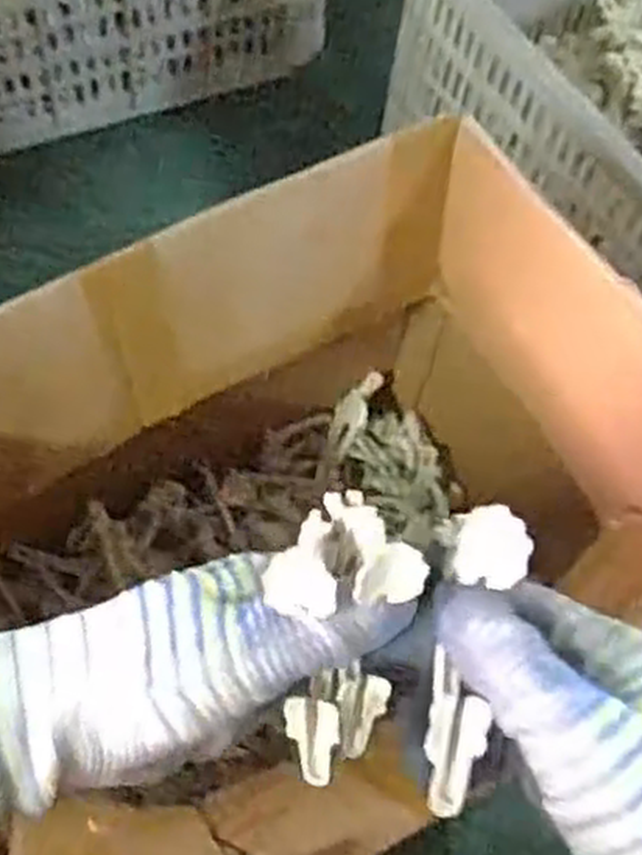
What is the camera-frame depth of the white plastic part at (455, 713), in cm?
30.5
